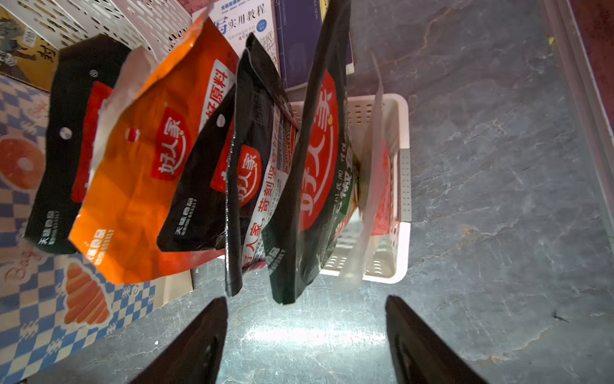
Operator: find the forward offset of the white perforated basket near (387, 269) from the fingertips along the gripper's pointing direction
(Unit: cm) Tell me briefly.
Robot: 13.5 centimetres more.
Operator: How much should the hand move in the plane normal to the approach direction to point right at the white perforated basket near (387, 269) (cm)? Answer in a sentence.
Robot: The gripper should go 10.2 centimetres right and 11.5 centimetres down.
